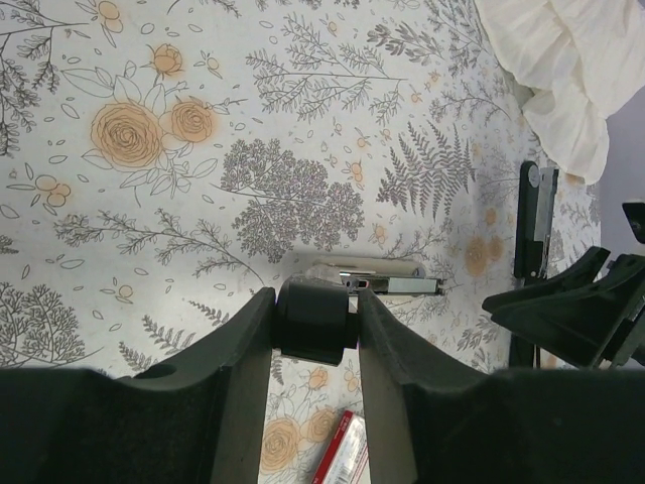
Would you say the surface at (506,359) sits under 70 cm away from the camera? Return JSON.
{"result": true}
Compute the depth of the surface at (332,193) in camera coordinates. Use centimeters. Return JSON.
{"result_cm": 32.2}
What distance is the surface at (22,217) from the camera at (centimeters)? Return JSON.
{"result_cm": 20.2}
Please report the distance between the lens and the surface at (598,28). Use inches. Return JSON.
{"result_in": 20.0}
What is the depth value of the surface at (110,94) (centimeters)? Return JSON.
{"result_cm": 22.6}
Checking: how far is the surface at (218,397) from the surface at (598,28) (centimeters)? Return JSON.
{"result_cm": 65.8}
